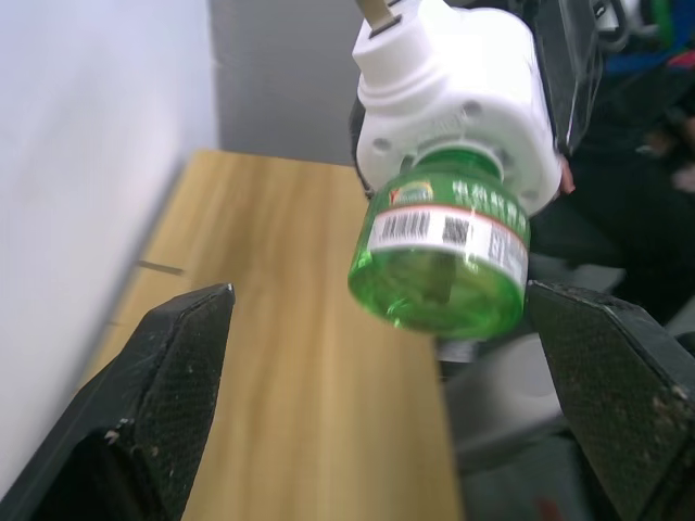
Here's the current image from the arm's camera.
* **width (the green liquid bottle):** 0.038 m
* **camera-to-green liquid bottle distance:** 0.089 m
